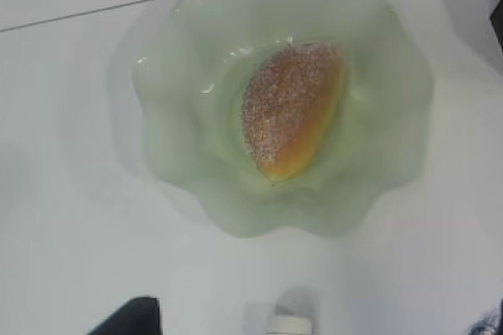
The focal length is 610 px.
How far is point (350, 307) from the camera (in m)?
0.461
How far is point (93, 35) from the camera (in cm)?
50.1
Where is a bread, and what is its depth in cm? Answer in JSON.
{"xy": [291, 94], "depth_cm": 42.7}
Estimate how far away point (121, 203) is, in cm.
46.8
